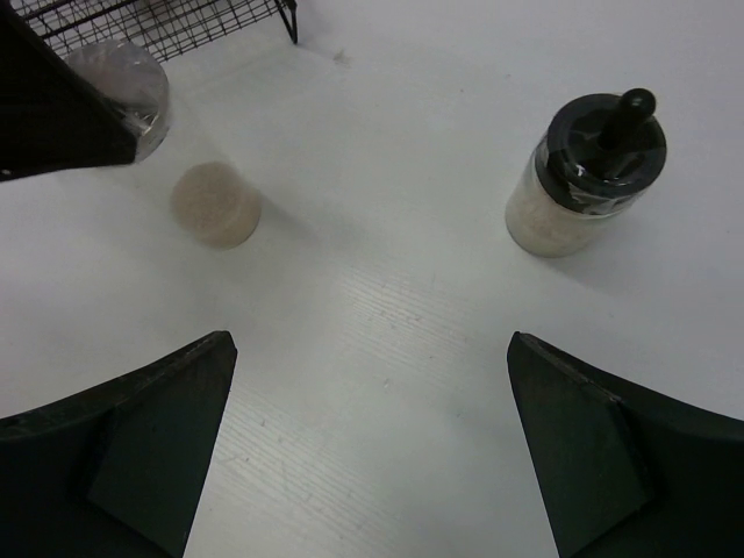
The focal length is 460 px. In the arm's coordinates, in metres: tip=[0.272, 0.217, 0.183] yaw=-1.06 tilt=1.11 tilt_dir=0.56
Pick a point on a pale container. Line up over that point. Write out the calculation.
Pale container: at (216, 204)
Where the gripper would land: (396, 370)
Offset right in the picture ≈ -0.120 m
Offset up in the picture ≈ 0.110 m
Picture right, in the arm's axes = (cos(yaw), sin(yaw)) = (cos(-1.06), sin(-1.06)) = (0.489, -0.872)
Picture up, in the arm's axes = (-sin(yaw), cos(yaw)) = (0.872, 0.489)
Move = offset right · picture right + offset up · picture up = -0.120 · (0.489, -0.872) + 0.110 · (0.872, 0.489) = (0.037, 0.158) m
Goal = tip + move = (0.272, 0.217) + (0.037, 0.158) = (0.309, 0.375) m
Length of the move = √(0.037² + 0.158²) = 0.162 m
Lined up already (within 0.02 m)? 0.162 ≥ 0.02, so no
